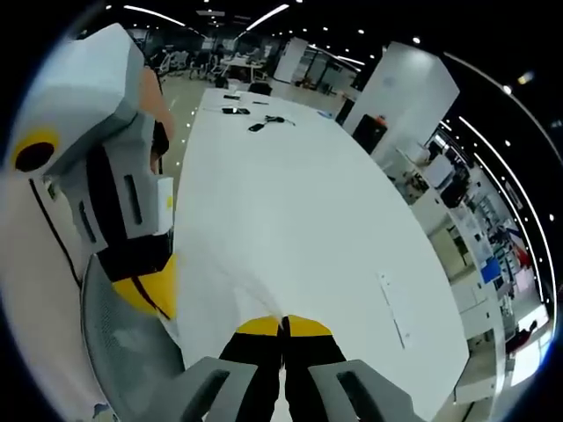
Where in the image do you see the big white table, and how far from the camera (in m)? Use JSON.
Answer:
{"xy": [290, 202], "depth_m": 0.593}

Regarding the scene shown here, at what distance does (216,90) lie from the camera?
1.151 metres

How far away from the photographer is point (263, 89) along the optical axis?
11.736 ft

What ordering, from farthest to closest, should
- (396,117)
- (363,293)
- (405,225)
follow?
(396,117) → (405,225) → (363,293)

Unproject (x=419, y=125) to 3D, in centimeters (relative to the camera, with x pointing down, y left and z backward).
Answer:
(-158.9, -216.2, -202.8)

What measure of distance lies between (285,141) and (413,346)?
40.71 inches

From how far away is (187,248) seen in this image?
38.7cm

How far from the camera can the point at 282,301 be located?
39.3 centimetres

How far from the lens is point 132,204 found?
71 millimetres

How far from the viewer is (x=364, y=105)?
8.127 feet

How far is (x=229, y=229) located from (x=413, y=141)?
3184 mm

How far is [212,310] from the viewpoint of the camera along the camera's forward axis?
1.077ft

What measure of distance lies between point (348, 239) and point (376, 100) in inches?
117.96

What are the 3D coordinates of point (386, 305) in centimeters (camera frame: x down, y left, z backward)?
(24.9, -32.4, -47.6)

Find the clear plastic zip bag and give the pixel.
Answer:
(255, 303)

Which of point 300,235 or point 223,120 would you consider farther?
point 223,120

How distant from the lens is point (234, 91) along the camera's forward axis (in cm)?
114.3

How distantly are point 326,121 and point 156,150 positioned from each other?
162.2 centimetres

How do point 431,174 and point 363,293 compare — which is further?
point 431,174
